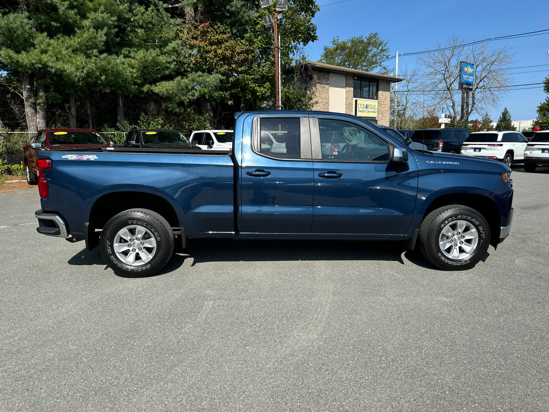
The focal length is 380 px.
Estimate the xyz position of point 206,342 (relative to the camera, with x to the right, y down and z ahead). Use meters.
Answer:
(-0.56, 1.13, 3.15)

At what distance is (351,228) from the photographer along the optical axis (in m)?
4.66

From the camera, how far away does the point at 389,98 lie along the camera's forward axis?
3569 centimetres

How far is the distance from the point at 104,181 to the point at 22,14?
1342 centimetres

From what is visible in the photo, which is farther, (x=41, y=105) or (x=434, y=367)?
(x=41, y=105)

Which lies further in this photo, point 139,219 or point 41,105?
point 41,105

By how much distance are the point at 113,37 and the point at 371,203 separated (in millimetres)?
16387

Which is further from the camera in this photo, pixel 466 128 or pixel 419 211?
pixel 466 128

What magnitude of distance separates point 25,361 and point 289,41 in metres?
21.8

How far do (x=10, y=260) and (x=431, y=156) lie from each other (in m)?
5.72

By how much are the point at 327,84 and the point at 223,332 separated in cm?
2940

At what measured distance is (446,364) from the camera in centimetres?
285

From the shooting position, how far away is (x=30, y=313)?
366cm

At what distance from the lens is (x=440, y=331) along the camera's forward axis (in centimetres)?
331

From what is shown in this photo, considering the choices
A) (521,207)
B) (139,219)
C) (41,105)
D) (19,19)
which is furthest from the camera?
(41,105)

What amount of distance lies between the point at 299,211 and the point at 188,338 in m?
1.98

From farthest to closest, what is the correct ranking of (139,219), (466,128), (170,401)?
(466,128), (139,219), (170,401)

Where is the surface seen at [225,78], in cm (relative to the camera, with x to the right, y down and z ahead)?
(-252, -651, 1956)

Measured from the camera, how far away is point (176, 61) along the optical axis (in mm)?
19156

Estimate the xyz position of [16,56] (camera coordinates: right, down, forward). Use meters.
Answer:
(-8.97, -5.20, 13.30)

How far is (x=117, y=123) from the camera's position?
64.8 ft

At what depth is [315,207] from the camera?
15.0ft

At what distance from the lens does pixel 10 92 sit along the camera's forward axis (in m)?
18.3
